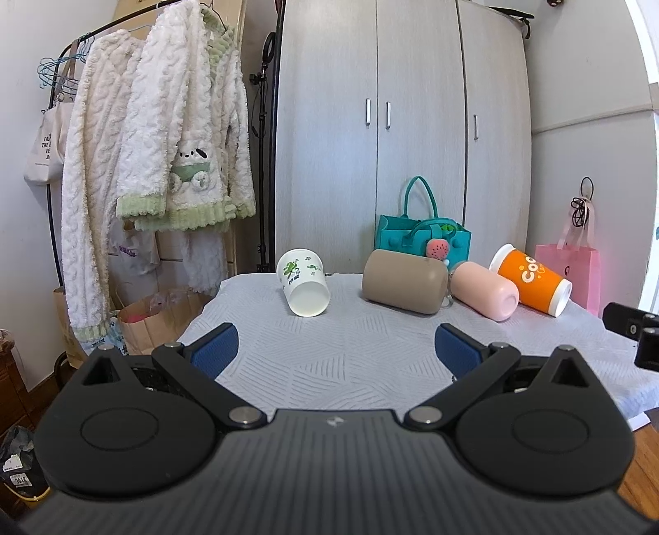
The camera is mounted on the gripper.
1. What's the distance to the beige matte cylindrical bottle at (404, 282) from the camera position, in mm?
It's 389 mm away.
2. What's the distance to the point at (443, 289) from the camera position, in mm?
It's 385 mm away.
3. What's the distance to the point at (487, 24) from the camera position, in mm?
It's 902 mm away.
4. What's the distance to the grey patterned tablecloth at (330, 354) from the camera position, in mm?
It's 295 mm away.
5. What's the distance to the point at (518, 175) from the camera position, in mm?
It's 1075 mm away.
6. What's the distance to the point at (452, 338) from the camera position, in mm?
It's 120 mm away.
